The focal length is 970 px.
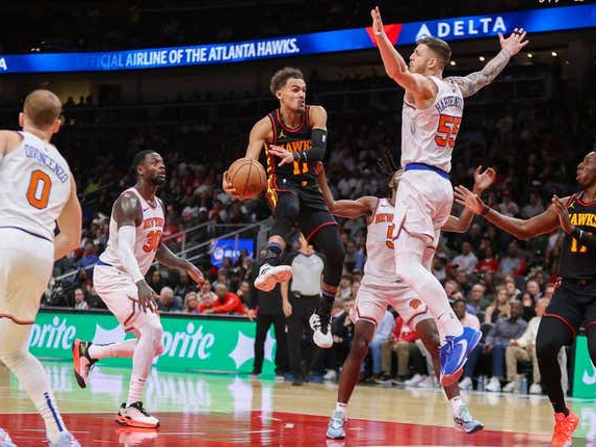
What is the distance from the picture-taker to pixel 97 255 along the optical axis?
22.6m

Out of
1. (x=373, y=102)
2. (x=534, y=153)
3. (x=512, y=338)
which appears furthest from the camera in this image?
(x=373, y=102)

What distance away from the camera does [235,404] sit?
1054 cm

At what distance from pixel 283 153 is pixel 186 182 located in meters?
19.1

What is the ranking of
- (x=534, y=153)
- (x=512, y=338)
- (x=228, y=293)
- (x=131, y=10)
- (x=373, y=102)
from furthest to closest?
(x=131, y=10)
(x=373, y=102)
(x=534, y=153)
(x=228, y=293)
(x=512, y=338)

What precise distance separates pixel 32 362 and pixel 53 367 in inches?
399

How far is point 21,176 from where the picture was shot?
5.68 m

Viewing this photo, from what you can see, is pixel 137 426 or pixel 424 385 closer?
pixel 137 426

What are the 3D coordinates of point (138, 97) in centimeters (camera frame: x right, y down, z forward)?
(-534, -424, 3268)

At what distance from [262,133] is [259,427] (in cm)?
251

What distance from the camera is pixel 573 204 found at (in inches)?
311

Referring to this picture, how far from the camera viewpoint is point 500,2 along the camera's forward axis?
74.1 ft

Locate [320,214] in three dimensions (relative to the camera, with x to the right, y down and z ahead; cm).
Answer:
(20, -8, 834)

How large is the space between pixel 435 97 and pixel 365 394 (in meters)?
6.83

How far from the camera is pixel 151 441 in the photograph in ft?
23.3

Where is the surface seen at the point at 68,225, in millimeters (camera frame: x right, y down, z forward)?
(-1431, 10, 6073)

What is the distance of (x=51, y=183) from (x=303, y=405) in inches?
227

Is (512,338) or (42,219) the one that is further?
(512,338)

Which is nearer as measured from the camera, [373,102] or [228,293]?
[228,293]

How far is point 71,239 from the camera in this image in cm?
614

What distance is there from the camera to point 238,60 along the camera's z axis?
2651cm

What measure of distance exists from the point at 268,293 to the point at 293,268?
57 cm

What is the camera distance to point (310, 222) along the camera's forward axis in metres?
8.34
